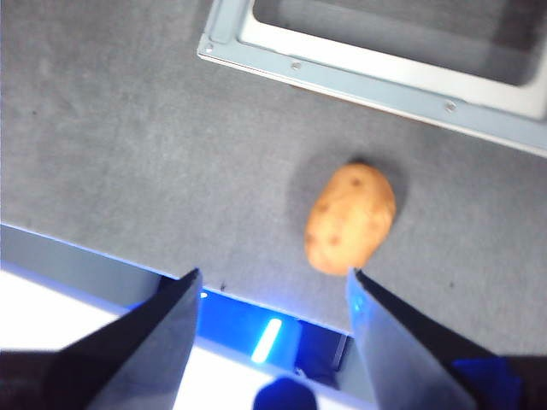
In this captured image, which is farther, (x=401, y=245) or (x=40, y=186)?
(x=40, y=186)

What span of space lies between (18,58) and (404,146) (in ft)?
1.32

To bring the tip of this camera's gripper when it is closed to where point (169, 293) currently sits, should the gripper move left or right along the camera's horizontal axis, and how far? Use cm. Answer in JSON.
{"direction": "left", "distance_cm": 2.8}

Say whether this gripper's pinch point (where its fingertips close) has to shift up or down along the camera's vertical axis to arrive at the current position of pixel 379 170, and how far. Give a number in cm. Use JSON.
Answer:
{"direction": "up", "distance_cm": 5.6}

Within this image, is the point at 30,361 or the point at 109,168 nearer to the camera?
the point at 30,361

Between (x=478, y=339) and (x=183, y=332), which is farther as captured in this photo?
(x=478, y=339)

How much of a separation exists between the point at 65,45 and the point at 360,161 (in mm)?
320

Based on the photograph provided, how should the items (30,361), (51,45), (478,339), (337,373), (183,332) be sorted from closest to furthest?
(30,361) < (183,332) < (478,339) < (337,373) < (51,45)

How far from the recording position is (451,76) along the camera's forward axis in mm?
292

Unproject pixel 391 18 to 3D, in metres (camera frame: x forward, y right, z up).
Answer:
(0.342, 0.098, 0.164)

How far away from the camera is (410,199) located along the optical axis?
34.0cm

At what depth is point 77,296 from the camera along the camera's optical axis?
0.39 meters

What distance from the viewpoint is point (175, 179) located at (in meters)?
0.38

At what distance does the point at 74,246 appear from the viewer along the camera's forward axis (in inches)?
15.59

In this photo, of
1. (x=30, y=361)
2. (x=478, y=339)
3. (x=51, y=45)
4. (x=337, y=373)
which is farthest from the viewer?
(x=51, y=45)

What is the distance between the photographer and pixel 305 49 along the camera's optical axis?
1.027ft

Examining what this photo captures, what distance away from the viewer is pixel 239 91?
14.39 inches

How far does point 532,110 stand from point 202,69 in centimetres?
28.0

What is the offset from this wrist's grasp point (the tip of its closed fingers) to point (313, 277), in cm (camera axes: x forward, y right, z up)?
(22.1, 3.0, -4.2)

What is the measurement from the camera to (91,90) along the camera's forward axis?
0.39m

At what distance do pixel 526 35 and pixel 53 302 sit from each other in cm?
50.0

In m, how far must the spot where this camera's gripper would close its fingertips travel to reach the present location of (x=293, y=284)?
0.23

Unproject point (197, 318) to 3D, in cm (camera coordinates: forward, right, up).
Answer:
(9.4, -2.0, -2.8)

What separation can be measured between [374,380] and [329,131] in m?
0.28

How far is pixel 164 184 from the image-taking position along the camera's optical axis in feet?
1.24

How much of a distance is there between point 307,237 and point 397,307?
0.22 metres

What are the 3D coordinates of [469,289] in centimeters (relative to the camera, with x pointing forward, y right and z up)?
(33.2, 16.2, -7.3)
